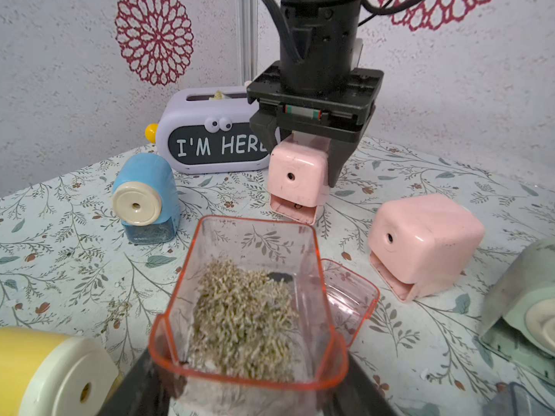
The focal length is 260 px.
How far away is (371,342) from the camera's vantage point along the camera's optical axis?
22.8 centimetres

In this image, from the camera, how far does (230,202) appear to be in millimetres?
361

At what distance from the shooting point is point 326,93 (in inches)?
8.30

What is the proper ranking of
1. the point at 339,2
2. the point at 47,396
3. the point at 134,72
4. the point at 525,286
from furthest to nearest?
1. the point at 134,72
2. the point at 525,286
3. the point at 339,2
4. the point at 47,396

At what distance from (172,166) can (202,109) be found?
97mm

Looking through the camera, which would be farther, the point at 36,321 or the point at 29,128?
the point at 29,128

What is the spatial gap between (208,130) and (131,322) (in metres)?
0.25

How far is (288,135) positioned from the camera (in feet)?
0.94

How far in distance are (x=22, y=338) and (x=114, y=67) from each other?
0.49 metres

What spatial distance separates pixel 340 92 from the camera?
21.4 cm

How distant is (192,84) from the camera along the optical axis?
23.85 inches

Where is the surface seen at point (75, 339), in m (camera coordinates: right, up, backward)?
(-0.111, -0.067, -0.129)

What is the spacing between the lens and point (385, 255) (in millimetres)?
245

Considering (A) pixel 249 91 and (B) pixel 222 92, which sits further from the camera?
(B) pixel 222 92

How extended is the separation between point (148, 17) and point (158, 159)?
1.221 feet

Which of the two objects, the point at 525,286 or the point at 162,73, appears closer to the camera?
the point at 525,286

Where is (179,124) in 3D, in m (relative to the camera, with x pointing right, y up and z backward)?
(-0.141, 0.111, -0.353)

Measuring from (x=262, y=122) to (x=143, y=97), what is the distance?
419 mm

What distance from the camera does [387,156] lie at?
48.2 centimetres

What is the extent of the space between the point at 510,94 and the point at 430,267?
1.216 ft

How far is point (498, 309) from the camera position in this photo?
21.8 cm

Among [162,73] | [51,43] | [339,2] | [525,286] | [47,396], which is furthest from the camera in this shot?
[162,73]

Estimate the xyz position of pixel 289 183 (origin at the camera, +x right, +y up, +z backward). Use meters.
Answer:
(0.010, 0.022, -0.257)
